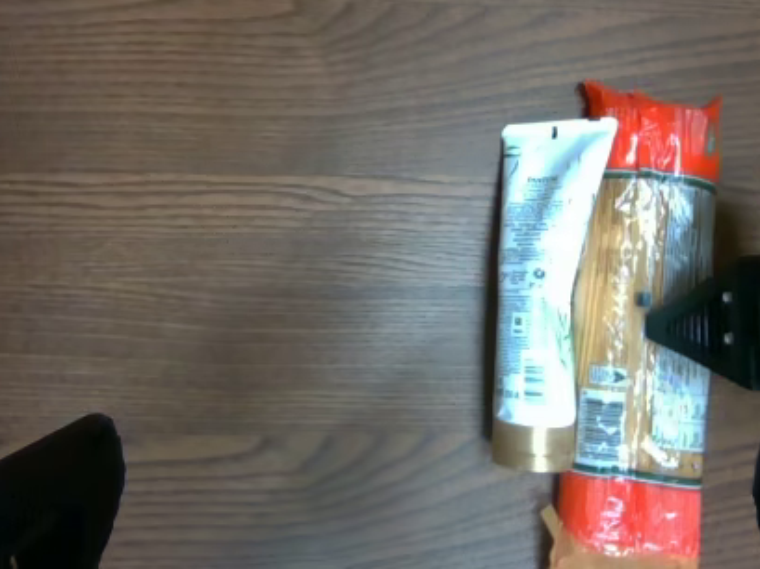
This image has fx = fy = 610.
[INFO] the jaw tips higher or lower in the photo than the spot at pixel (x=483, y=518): Higher.
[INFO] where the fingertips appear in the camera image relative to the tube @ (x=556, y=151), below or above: Below.
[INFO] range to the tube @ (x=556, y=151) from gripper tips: 0.301m.
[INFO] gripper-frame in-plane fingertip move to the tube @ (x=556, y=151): 0.078m to the right, 0.045m down.
